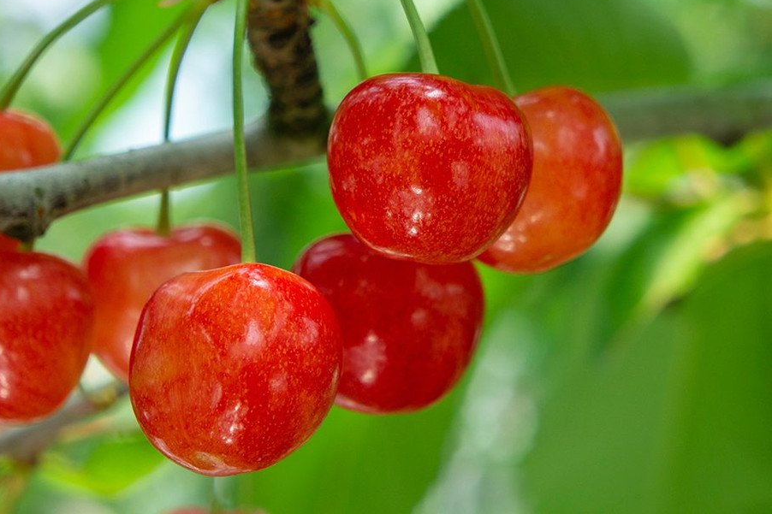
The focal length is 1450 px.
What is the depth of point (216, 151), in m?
0.185
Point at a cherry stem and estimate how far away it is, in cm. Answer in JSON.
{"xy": [239, 103], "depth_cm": 15.8}
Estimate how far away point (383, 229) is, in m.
0.149
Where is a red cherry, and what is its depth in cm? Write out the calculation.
Position in the image: (233, 366)
Endpoints: (151, 442), (317, 291)
Apparent span = √((317 - 151)² + (442 - 291)²) = 224 px
True span ≈ 2.2 cm
Depth = focal length · true span / apparent span = 1450 · 2.2 / 224 = 14.2 cm
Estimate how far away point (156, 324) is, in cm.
14.6
